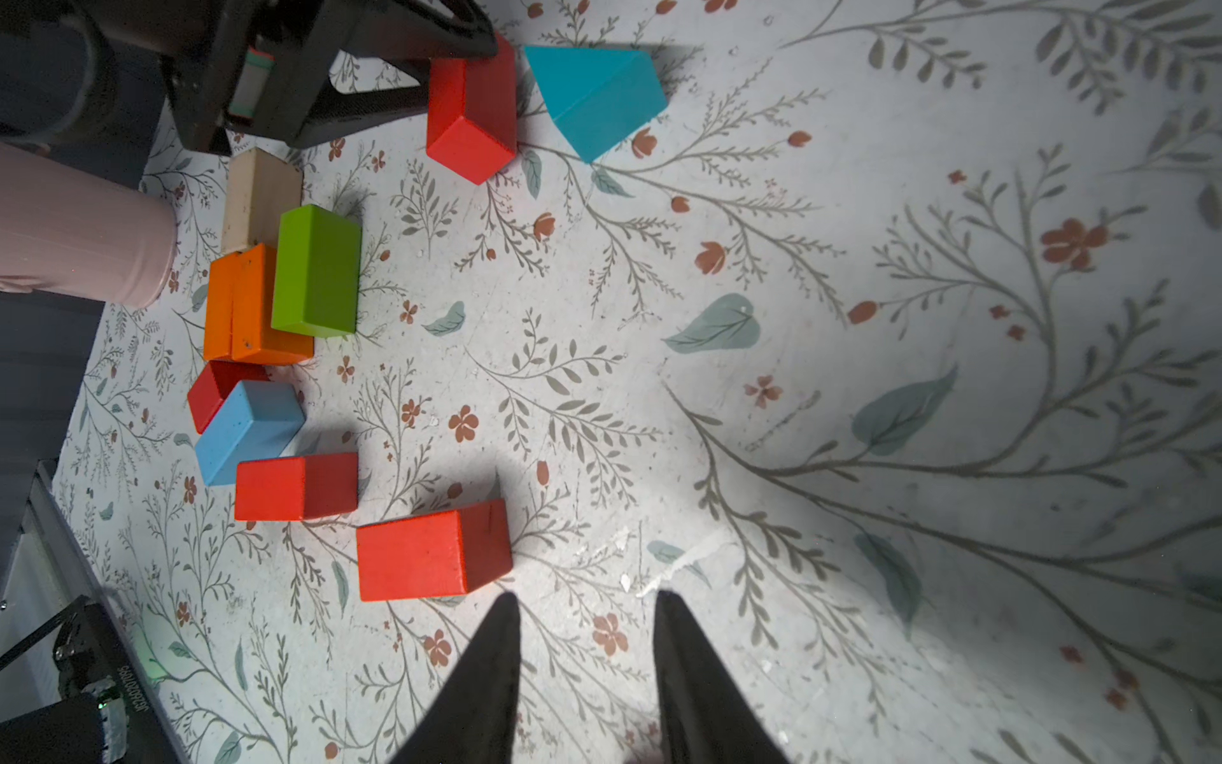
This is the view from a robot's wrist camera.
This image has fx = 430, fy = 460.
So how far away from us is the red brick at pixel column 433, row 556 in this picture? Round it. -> ~17 cm
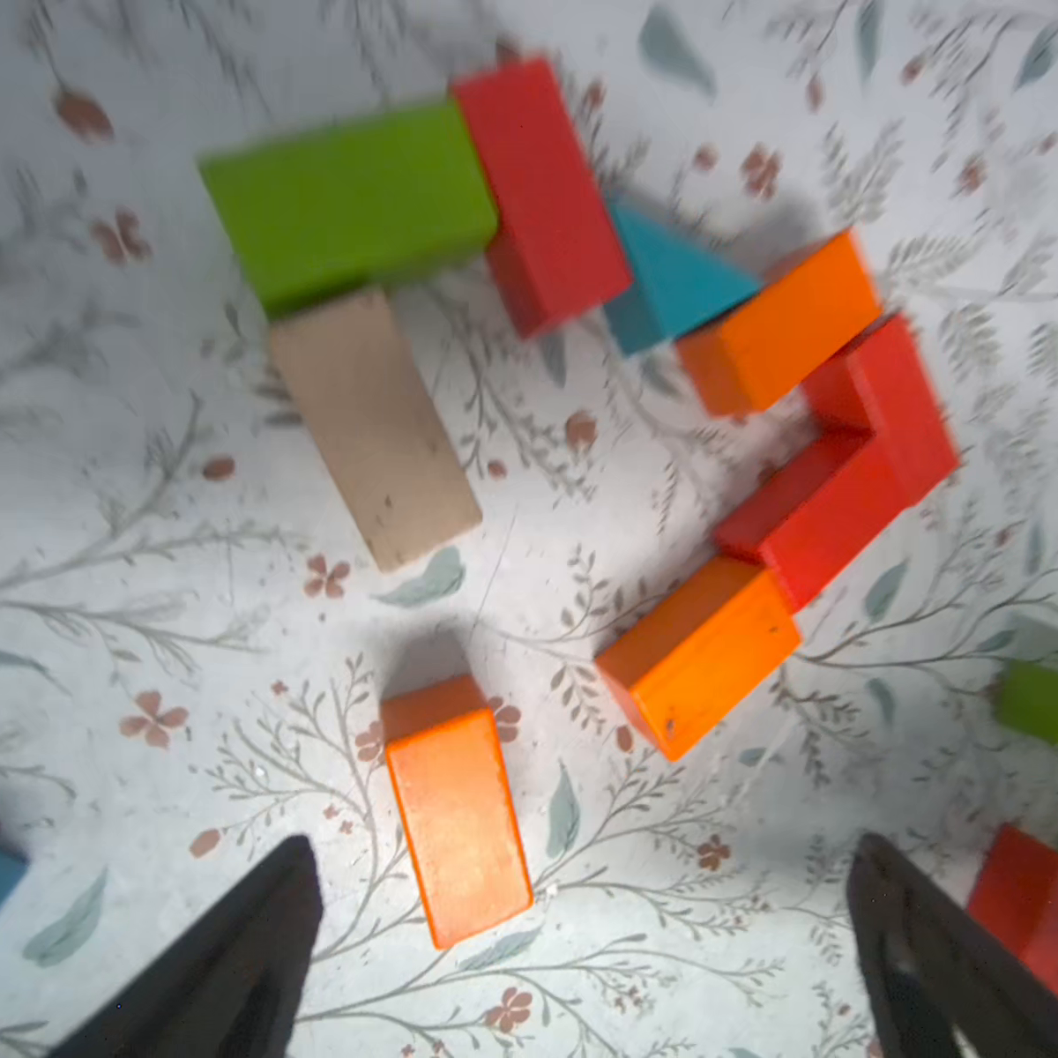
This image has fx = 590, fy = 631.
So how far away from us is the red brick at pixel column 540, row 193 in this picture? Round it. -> ~15 cm
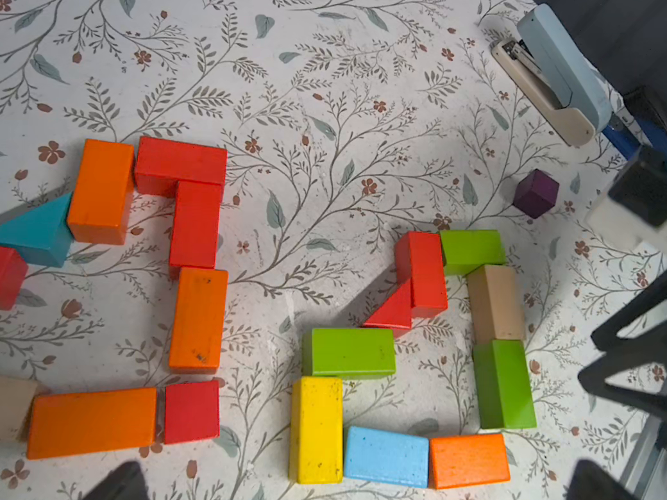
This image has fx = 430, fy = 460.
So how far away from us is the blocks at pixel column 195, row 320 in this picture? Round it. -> ~27 cm
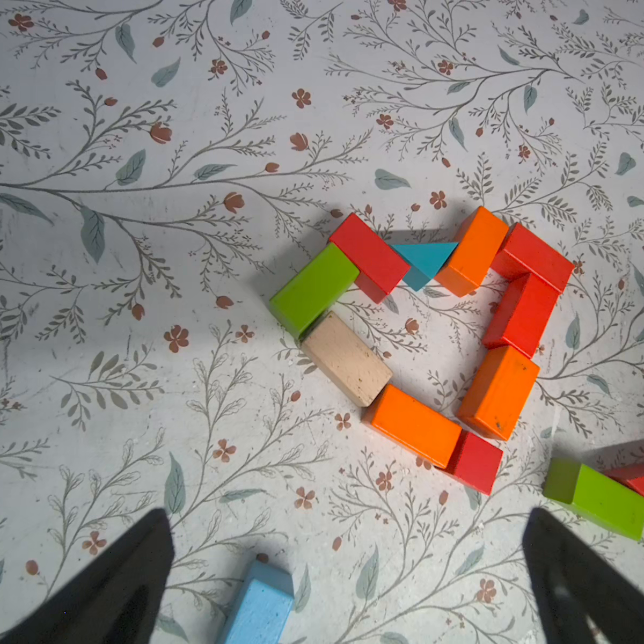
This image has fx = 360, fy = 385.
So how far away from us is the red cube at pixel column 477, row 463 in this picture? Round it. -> ~25 cm
